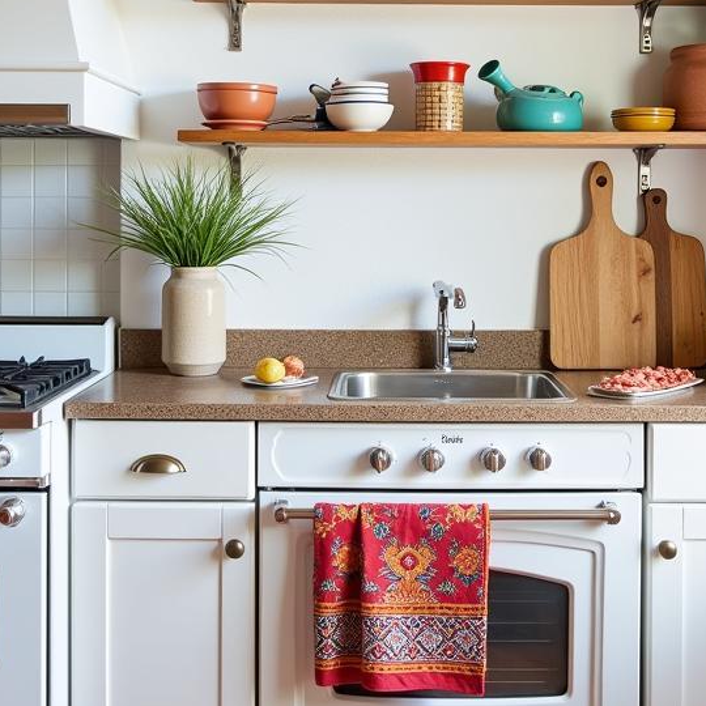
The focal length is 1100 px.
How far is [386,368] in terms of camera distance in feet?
8.92

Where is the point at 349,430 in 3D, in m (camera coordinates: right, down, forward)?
(-0.01, 0.15, 2.22)

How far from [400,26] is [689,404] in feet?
3.77

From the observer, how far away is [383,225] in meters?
2.71

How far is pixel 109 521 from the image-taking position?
2255mm

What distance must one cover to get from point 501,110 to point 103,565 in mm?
1316

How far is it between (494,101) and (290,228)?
59 cm

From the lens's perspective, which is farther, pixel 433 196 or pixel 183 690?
pixel 433 196

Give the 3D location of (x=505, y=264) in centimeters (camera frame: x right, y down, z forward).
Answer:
(38, -22, 271)

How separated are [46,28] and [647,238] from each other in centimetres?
147

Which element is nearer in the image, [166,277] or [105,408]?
[105,408]

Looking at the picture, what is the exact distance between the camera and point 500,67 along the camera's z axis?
2606 mm

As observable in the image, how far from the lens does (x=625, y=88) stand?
104 inches

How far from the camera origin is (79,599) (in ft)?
7.45

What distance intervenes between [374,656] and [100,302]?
1.16 m

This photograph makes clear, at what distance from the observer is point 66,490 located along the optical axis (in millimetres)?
2264

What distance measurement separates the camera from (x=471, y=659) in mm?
2160

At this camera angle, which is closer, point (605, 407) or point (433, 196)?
point (605, 407)

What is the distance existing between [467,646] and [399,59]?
4.51 ft

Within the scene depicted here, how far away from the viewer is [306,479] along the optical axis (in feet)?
7.34

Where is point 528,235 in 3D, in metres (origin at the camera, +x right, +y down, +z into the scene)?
(0.43, -0.29, 2.69)
